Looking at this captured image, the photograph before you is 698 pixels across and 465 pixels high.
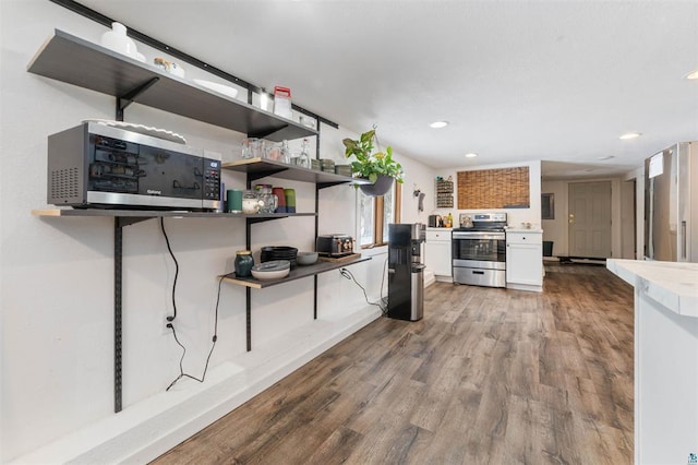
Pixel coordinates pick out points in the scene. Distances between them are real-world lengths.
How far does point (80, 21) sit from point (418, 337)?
305 cm

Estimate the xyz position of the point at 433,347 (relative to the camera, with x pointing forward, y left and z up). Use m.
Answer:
(2.56, -0.73, -1.00)

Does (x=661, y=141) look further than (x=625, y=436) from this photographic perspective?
Yes

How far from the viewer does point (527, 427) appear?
158 cm

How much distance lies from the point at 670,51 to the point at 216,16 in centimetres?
238

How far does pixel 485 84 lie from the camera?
6.71 ft

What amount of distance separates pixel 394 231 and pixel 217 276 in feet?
6.63

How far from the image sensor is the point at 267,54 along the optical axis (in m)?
1.69

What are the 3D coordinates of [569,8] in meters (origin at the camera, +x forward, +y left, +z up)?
(1.28, -0.96, 0.97)

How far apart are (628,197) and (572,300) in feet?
14.5

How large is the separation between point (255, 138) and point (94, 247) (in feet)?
3.58

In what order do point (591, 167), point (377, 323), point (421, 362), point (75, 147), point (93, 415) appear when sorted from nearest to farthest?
point (75, 147) → point (93, 415) → point (421, 362) → point (377, 323) → point (591, 167)

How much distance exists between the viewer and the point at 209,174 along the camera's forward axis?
142cm

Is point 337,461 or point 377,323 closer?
point 337,461

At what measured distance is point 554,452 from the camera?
4.64 feet

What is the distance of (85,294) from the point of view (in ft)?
4.41

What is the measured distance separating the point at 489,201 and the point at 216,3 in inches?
200

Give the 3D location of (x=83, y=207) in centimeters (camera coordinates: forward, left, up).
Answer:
(115, 104, 10)

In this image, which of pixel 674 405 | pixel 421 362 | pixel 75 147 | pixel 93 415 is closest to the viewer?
pixel 674 405

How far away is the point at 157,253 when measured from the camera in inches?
62.4

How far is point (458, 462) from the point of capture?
136 centimetres

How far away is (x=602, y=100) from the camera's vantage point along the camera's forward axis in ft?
7.61
